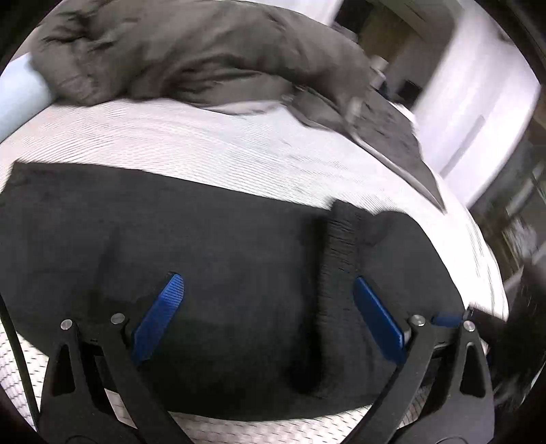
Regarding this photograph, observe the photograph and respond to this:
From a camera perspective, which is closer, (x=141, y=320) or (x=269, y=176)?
(x=141, y=320)

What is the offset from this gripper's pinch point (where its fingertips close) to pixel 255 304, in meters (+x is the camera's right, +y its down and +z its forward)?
(-0.009, 0.040, 0.047)

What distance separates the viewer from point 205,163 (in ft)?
0.98

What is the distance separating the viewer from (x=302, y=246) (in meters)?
0.24

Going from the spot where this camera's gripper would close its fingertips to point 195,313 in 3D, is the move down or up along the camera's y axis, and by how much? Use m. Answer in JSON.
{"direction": "down", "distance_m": 0.042}

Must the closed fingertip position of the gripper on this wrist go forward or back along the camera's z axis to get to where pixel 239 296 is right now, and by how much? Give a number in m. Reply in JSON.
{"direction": "forward", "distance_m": 0.048}

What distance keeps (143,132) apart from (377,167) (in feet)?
2.04

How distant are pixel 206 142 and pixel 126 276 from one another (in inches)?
10.48

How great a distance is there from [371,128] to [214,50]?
24.03 inches

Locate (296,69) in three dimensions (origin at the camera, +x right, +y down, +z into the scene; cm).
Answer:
(9.7, -48.4, 54.5)

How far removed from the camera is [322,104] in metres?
0.59

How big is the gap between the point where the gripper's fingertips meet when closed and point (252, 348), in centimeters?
7.2

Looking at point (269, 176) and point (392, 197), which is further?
point (392, 197)

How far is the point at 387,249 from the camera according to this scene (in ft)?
0.79

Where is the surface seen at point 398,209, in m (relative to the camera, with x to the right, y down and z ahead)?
(0.335, -0.028, 0.457)

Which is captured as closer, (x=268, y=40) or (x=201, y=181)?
(x=201, y=181)

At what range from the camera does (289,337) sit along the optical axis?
16.2 cm

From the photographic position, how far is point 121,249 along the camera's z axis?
173 mm

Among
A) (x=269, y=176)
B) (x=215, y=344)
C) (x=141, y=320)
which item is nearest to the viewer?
(x=141, y=320)

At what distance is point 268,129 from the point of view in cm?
48.2

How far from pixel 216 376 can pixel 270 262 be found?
12.3cm

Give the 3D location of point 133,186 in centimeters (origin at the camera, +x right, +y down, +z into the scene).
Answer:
(-16.5, -4.1, 22.2)

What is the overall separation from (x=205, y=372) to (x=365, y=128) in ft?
2.65

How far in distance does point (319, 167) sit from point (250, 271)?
0.31 metres

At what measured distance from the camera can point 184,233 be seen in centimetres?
20.5

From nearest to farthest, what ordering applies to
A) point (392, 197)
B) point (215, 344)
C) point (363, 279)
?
point (363, 279), point (215, 344), point (392, 197)

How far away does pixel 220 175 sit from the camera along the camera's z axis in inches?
11.40
